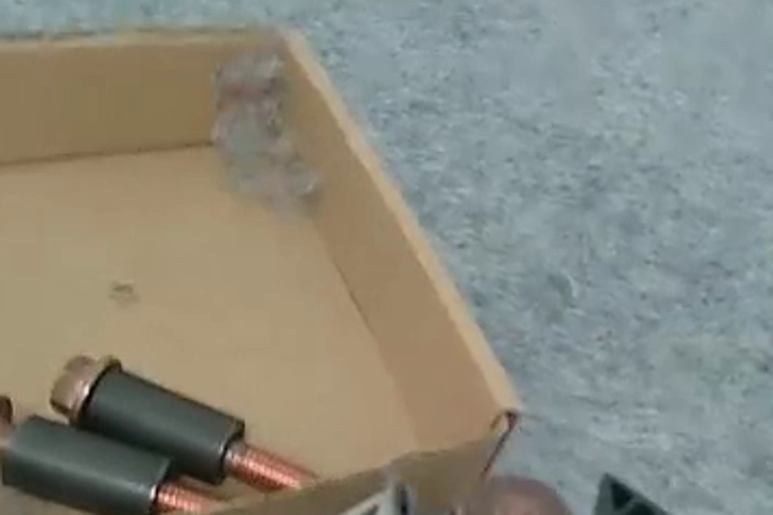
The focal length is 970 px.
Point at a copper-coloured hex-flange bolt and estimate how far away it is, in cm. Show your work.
Location: (105, 399)
Edge pixels: (171, 459), (198, 402)
Size in the image = √((198 − 171)² + (459 − 402)²) = 63 px
Physical size ≈ 1.5 cm
Distance = focal length × physical size ÷ size in the image = 970 × 1.5 ÷ 63 = 23.1 cm
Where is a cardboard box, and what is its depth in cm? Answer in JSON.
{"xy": [37, 208], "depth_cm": 28.1}
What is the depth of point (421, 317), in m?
0.252
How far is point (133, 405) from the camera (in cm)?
22.7
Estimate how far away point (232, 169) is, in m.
0.304
